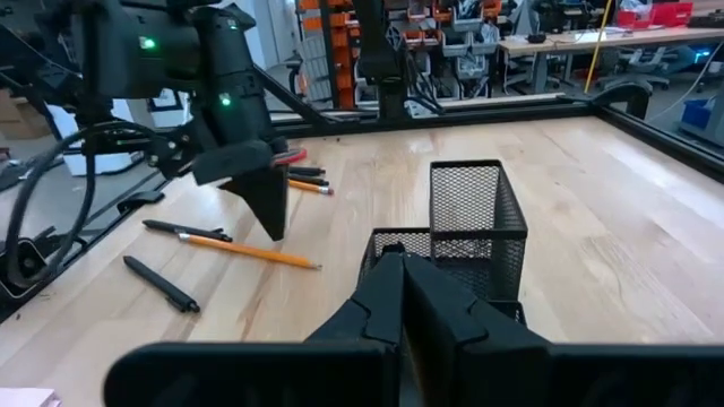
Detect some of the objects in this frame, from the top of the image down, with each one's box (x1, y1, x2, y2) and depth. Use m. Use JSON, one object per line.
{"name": "red box", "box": [617, 8, 655, 29], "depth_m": 2.249}
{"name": "cardboard box", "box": [0, 89, 51, 140], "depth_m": 3.579}
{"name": "blue bin", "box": [681, 99, 712, 130], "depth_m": 2.537}
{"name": "black mesh pen holder", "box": [430, 161, 527, 301], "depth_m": 0.285}
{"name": "black pen", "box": [143, 219, 233, 242], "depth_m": 0.438}
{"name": "orange pencil", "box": [179, 234, 321, 269], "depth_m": 0.364}
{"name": "black pen", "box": [123, 256, 200, 313], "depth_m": 0.315}

